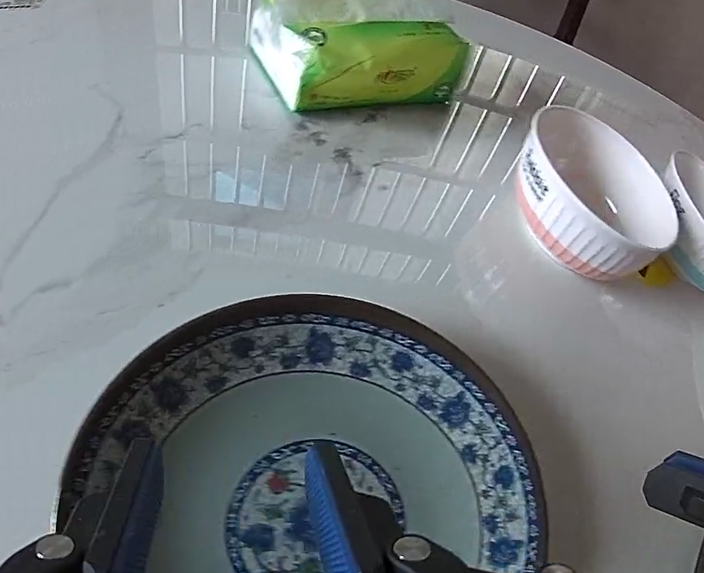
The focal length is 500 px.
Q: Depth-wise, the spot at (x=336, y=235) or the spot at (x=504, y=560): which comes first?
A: The nearer one is the spot at (x=504, y=560).
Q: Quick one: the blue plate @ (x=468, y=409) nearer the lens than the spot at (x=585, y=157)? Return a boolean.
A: True
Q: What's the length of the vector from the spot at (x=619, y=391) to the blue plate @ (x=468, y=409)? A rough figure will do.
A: Around 12 cm, point to point.
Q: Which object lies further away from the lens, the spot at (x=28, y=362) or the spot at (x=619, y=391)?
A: I'd go with the spot at (x=619, y=391).
